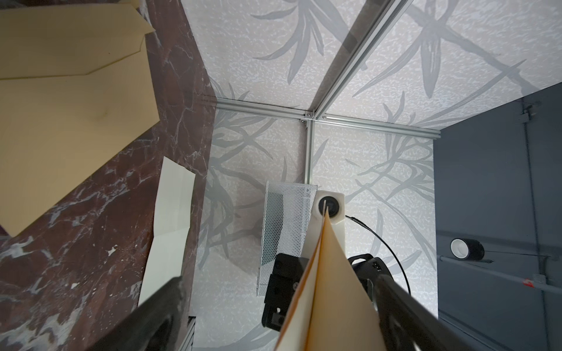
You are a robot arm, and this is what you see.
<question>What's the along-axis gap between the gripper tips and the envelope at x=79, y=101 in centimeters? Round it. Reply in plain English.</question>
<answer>13 cm more.</answer>
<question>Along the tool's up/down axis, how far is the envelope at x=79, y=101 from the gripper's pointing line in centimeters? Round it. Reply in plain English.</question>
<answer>6 cm up in the tool frame.</answer>
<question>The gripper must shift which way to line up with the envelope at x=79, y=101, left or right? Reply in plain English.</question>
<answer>Hmm, left.</answer>
